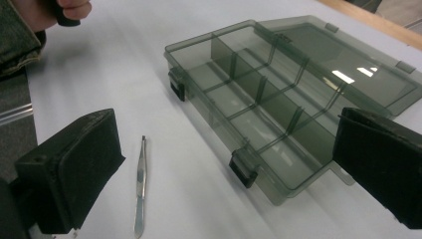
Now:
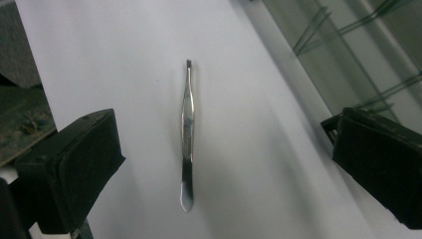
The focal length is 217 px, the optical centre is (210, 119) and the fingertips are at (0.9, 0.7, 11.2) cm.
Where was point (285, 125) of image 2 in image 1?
[208, 170]
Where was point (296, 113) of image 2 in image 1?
[214, 161]
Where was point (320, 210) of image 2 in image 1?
[238, 225]
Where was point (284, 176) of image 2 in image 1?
[210, 203]
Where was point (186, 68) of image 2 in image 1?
[142, 140]
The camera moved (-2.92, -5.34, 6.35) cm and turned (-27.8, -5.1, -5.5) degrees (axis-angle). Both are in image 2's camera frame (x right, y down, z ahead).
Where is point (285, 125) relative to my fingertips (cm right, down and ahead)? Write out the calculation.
In image 1: (208, 170)
Lens distortion: small
Without the rotation = (208, 170) rotated by (27.8, 5.1, 5.5) degrees = (228, 63)
Parallax in y = 63 - 125 = -62 px
Pixels from centre = 63 - 119 = -56 px
Depth = (focal length * move down - pixels from centre * move ahead) / parallax = (217 * (-5.34) - (-56) * 6.35) / (-62) = (-1158.78 - (-355.6)) / (-62) = -803.18 / (-62) = 13.0 cm
Right of the camera = (x - centre x) * depth / focal length = (285 - 210) * 13.0 / 217 = 4.5 cm
Down from the camera = (y - centre y) * depth / focal length = (125 - 119) * 13.0 / 217 = 0.4 cm
From the fingertips = (right, down, depth) - fingertips = (4.5, 0.4, 13.0) - (0.9, 0.7, 11.2) = (3.6, -0.3, 1.8) cm
Would closing now pinch that exact spot? no
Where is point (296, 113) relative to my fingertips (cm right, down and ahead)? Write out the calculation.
In image 1: (214, 161)
Lens distortion: small
Without the rotation = (214, 161) rotated by (27.8, 5.1, 5.5) degrees = (235, 55)
Parallax in x = 235 - 296 = -61 px
Pixels from centre = 235 - 210 = 25 px
Depth = (focal length * move right - pixels from centre * move ahead) / parallax = (217 * (-2.92) - 25 * 6.35) / (-61) = (-633.64 - 158.75) / (-61) = -792.39 / (-61) = 13.0 cm
Right of the camera = (x - centre x) * depth / focal length = (296 - 210) * 13.0 / 217 = 5.2 cm
Down from the camera = (y - centre y) * depth / focal length = (113 - 119) * 13.0 / 217 = -0.4 cm
From the fingertips = (right, down, depth) - fingertips = (5.2, -0.4, 13.0) - (0.9, 0.7, 11.2) = (4.3, -1.1, 1.8) cm
Would closing now pinch that exact spot? no
